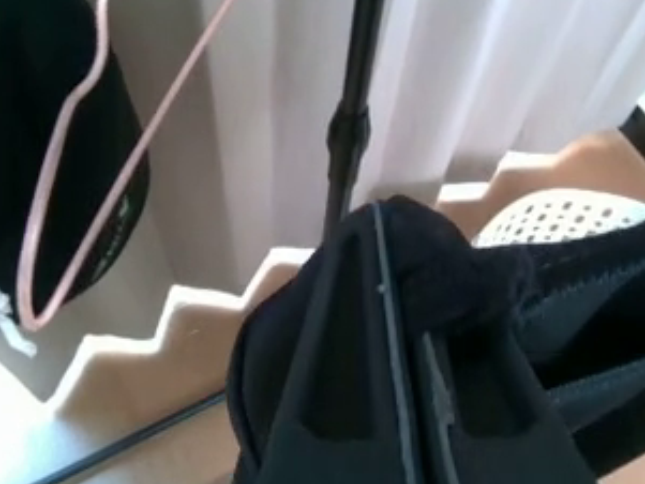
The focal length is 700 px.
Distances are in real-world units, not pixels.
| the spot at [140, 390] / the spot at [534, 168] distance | 3.3 ft |
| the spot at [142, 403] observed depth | 4.3 ft |
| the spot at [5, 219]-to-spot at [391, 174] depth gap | 2.5 ft |
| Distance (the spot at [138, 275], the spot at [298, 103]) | 1.3 ft |
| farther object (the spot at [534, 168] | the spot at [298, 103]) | The spot at [534, 168] |
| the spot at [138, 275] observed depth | 3.8 ft |
